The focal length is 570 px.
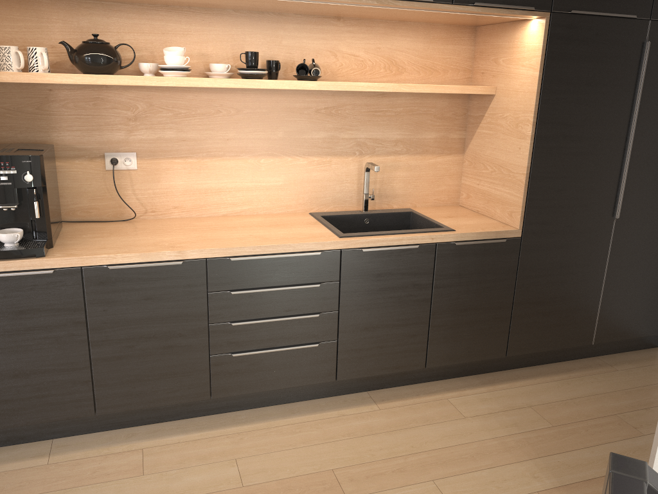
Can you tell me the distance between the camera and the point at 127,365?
2.49m

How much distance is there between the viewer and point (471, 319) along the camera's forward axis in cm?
302

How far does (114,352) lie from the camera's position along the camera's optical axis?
2.45 metres

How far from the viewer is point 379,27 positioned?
3029 mm

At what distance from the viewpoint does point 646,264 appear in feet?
10.9

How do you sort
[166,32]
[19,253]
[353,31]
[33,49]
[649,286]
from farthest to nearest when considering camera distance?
[649,286]
[353,31]
[166,32]
[33,49]
[19,253]

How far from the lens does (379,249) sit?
271 cm

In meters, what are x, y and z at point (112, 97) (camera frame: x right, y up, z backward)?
(-1.03, 0.71, -2.72)

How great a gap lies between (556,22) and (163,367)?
242 cm

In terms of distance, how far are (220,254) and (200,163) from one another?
0.67 m

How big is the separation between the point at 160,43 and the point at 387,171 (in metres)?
1.38

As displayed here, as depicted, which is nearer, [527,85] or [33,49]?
[33,49]

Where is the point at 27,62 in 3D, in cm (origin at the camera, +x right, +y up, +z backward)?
(-136, 83, -256)

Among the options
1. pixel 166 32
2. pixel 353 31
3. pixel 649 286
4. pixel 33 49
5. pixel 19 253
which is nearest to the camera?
pixel 19 253

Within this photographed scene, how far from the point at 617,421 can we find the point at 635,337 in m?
0.85

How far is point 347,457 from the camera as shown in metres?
2.47

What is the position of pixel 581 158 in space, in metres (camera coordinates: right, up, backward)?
(1.31, 0.46, -2.95)

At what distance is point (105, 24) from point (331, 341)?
182 cm

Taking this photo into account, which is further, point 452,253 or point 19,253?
point 452,253

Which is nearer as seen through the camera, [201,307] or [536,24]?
[201,307]

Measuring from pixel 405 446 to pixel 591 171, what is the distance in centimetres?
171

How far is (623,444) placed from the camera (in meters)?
2.62

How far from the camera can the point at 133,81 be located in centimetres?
249
